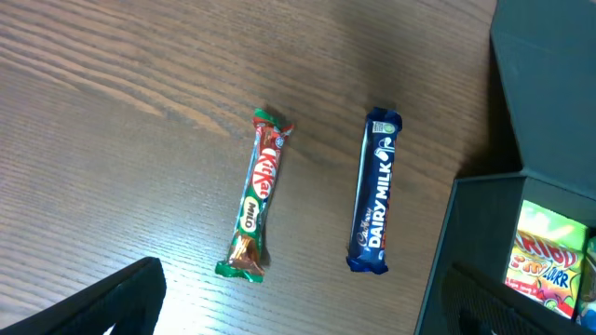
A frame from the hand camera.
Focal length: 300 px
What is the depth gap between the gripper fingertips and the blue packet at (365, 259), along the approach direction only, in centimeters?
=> 12.6
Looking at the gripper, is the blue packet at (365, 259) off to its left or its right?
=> right
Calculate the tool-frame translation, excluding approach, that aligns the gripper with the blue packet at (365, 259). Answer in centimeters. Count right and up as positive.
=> [5.6, -11.0]
